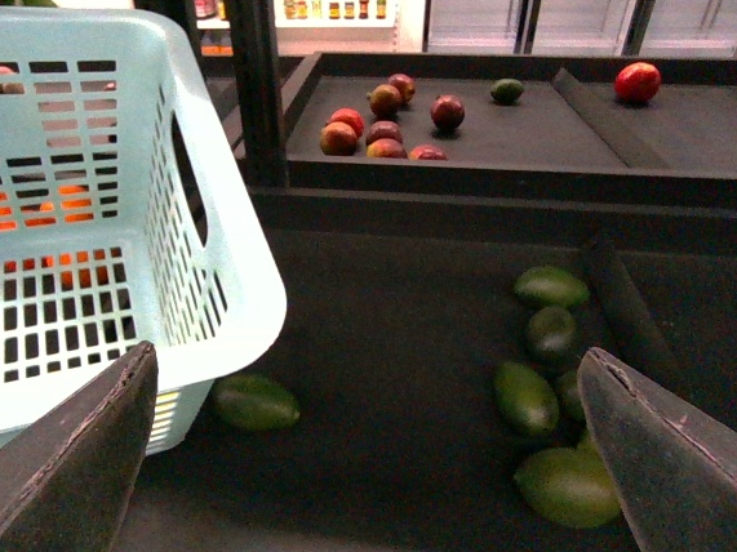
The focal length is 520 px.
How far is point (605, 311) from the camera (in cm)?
68.3
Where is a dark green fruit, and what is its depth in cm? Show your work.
Pixel: (252, 403)
Opposite edges: (212, 402), (297, 402)
Span in pixels = 297 - 212 = 85 px
Real span ≈ 9.1 cm
Distance from the camera = focal length * real span / span in pixels = 520 * 9.1 / 85 = 55.7 cm
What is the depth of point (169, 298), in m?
0.355
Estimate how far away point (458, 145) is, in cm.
110.7
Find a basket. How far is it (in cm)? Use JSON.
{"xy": [62, 254], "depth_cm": 43.8}
